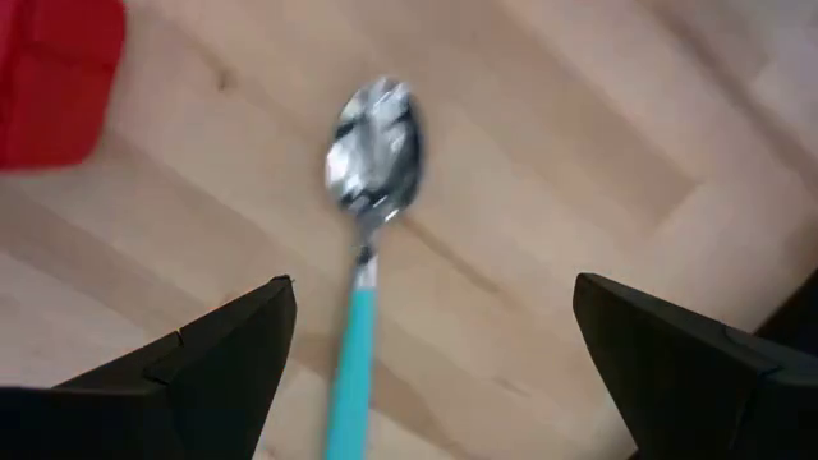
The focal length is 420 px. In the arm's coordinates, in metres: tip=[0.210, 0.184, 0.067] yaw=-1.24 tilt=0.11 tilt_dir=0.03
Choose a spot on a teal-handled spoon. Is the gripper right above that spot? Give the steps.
Teal-handled spoon: at (367, 224)
Where the gripper would land: (425, 226)
Gap right in the picture ≈ -0.025 m
Gap up in the picture ≈ 0.003 m
Picture right, in the arm's axes = (cos(yaw), sin(yaw)) = (cos(-1.24), sin(-1.24)) = (0.325, -0.946)
Picture up, in the arm's axes = (-sin(yaw), cos(yaw)) = (0.946, 0.325)
Move = gap right * picture right + gap up * picture up = -0.025 * (0.325, -0.946) + 0.003 * (0.946, 0.325) = (-0.005, 0.025) m
New position = tip + move = (0.210, 0.184) + (-0.005, 0.025) = (0.205, 0.209) m
Length of the move = sqrt((-0.005)^2 + 0.025^2) = 0.025 m
Lined up (within 0.02 m)? 0.025 >= 0.02, so no
